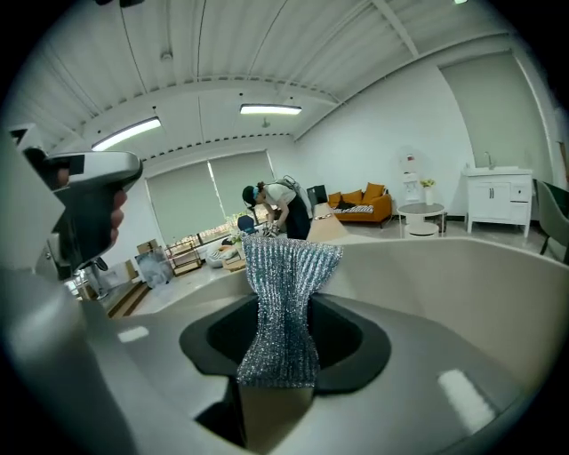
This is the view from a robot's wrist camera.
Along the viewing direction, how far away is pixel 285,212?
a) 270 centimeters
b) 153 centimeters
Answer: b) 153 centimeters
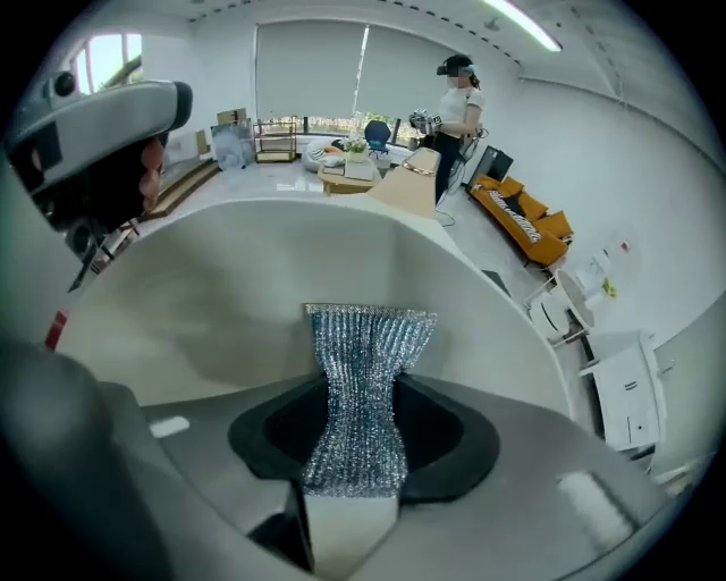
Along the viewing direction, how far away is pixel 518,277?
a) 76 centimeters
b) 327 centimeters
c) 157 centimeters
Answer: c) 157 centimeters
